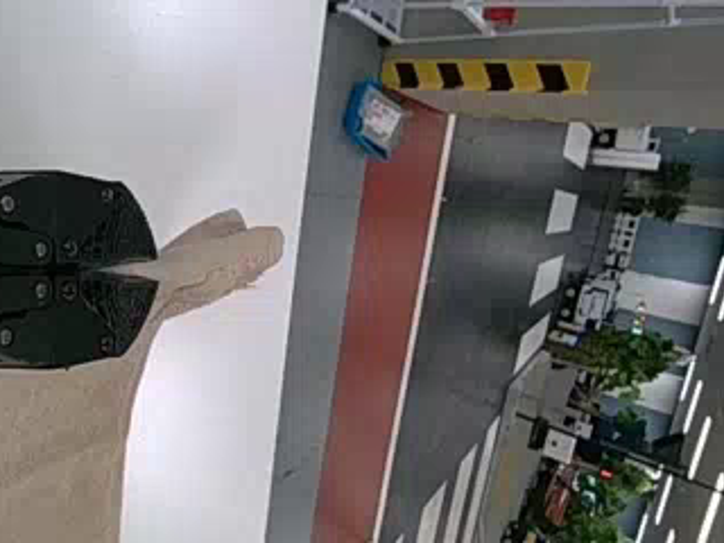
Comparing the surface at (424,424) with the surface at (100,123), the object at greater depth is the surface at (424,424).
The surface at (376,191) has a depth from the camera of 238 cm.
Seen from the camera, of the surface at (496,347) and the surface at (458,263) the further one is the surface at (496,347).
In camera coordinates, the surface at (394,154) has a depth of 244 cm.
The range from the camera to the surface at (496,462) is 658 cm.
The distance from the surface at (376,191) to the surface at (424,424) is 216 cm.
